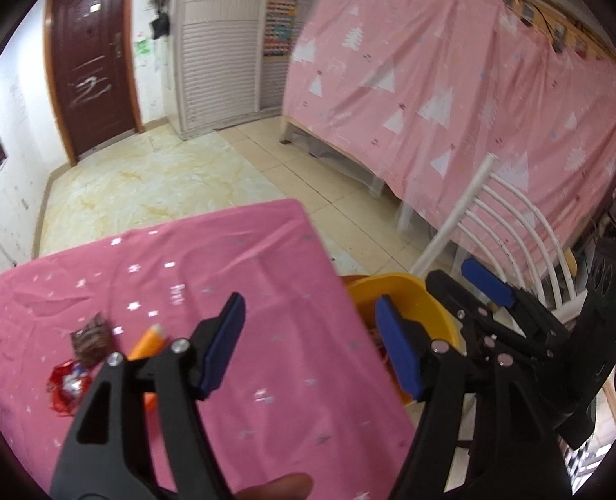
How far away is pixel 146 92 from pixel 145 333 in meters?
2.565

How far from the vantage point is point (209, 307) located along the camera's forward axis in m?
0.213

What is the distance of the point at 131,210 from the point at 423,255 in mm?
1603

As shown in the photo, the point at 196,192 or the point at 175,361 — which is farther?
the point at 196,192

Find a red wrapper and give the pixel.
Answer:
(67, 385)

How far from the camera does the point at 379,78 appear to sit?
1.052 m

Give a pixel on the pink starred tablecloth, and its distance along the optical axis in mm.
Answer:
(227,268), 242 mm

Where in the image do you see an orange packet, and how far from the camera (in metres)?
[148,342], 0.169 metres

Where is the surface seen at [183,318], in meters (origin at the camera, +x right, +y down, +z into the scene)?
(-0.119, 0.066, 0.202)

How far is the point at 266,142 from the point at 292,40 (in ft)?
3.784

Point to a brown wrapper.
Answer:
(91, 338)

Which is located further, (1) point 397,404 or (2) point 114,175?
(2) point 114,175

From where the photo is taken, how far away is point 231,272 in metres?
0.240

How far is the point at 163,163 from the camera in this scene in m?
1.550

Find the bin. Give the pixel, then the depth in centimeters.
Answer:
(408, 291), 42.0 centimeters

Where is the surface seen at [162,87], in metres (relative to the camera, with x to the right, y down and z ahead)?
(-1.387, -1.521, 1.586)

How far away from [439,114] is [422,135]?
0.158m

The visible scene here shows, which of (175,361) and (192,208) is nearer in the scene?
(175,361)

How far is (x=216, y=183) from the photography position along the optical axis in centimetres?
146.8

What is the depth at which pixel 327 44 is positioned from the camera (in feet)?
3.649

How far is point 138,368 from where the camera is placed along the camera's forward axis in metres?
0.063

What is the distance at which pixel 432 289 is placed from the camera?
0.485 ft
